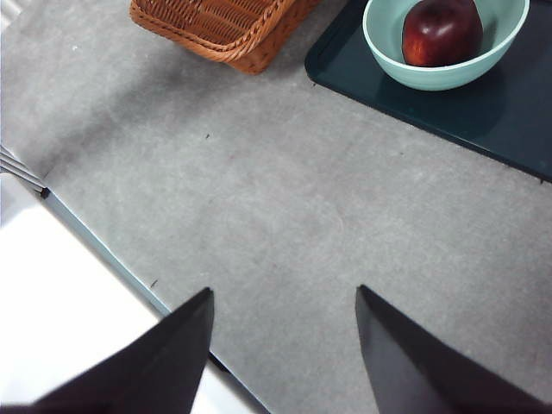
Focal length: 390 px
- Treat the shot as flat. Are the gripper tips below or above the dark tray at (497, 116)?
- The gripper tips appear below the dark tray at (497, 116) in the shot.
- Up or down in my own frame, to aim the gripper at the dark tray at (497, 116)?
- The gripper should go up.
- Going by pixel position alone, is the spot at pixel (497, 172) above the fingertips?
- Yes.
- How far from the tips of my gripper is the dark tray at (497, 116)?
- Close to 0.275m.
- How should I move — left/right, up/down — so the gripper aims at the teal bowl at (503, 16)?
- Just 0.173m to the right and 0.100m up.
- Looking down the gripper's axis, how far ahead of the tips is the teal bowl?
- 0.235m or so.
